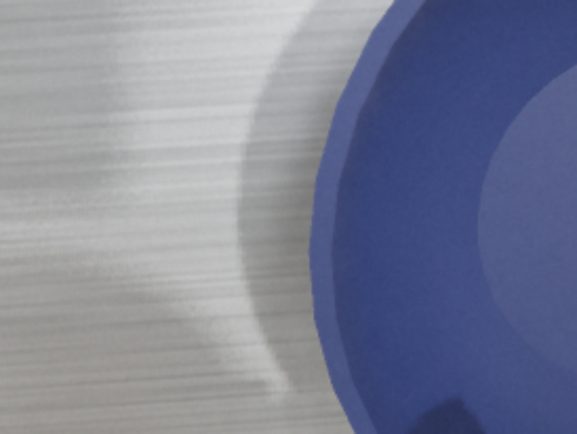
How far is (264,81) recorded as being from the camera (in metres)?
0.146

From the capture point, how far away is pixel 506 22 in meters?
0.125

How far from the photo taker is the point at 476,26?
123mm

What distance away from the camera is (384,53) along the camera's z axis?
0.106m
